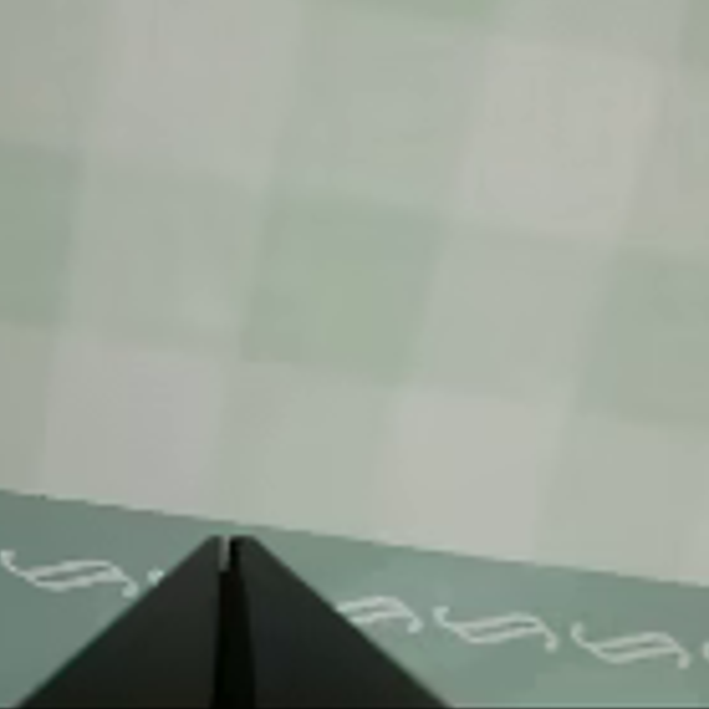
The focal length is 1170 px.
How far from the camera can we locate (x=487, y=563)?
302mm

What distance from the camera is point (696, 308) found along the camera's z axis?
0.292 meters

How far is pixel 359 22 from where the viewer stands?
257 millimetres

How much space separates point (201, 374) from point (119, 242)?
37 mm

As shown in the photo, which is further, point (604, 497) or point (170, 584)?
point (604, 497)

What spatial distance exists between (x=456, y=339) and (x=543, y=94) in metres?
0.059

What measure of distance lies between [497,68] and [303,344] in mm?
76

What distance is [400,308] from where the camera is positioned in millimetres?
279

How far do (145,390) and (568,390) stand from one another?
103mm

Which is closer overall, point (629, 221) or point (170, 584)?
point (170, 584)

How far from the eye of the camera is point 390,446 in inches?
11.35

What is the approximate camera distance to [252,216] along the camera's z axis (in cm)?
26.6

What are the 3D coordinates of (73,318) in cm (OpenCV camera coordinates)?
(-6.5, -0.8, 26.5)

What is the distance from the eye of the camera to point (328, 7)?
25.5 centimetres

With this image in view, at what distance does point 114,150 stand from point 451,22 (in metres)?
0.079

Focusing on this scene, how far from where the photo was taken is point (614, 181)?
27.9cm

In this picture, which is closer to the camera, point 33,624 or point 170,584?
point 170,584

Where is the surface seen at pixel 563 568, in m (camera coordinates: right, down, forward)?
(0.053, 0.055, 0.306)

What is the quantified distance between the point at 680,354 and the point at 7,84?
0.561 ft

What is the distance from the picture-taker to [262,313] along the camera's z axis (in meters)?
0.273

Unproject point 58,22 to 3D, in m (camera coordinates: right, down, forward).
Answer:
(-0.063, -0.071, 0.245)
